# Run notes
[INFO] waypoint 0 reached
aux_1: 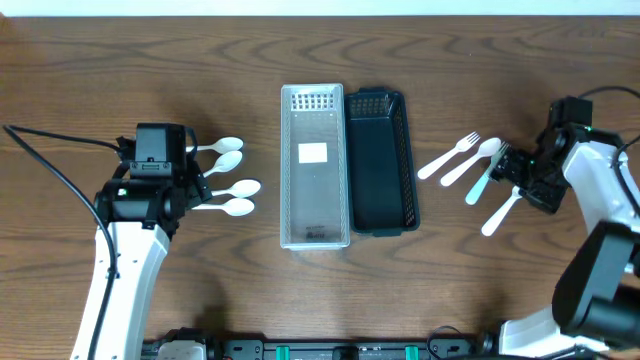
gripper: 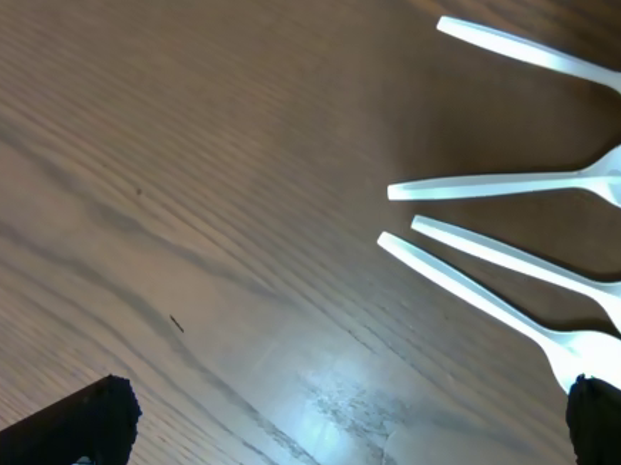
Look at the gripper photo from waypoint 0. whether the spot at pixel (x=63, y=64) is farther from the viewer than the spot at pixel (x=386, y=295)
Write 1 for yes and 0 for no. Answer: 1
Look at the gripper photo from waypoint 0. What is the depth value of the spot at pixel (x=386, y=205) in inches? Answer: The range from the camera to the spot at pixel (x=386, y=205) is 10.2 inches.
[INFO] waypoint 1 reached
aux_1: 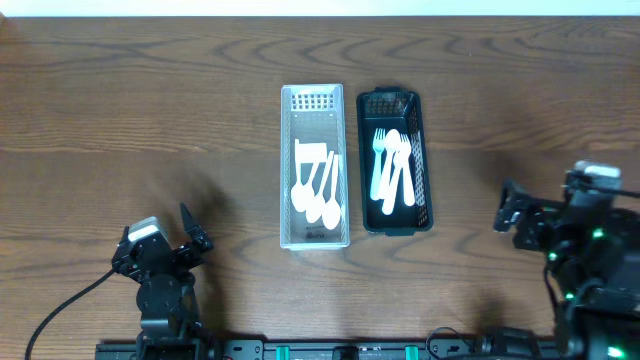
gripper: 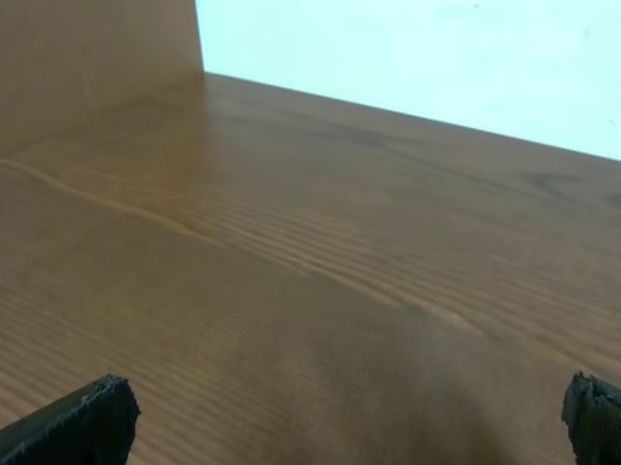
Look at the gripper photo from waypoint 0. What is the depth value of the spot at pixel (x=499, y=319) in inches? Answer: The camera sees the spot at pixel (x=499, y=319) at a depth of 9.4 inches.
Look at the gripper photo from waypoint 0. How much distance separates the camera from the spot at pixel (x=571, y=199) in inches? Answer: The spot at pixel (x=571, y=199) appears at a camera distance of 9.1 inches.
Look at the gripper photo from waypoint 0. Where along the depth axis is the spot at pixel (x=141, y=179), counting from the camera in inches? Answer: The camera sees the spot at pixel (x=141, y=179) at a depth of 11.9 inches.
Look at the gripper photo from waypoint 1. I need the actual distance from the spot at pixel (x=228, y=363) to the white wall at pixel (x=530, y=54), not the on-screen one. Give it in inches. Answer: In the real scene, the spot at pixel (x=228, y=363) and the white wall at pixel (x=530, y=54) are separated by 18.7 inches, point to point.
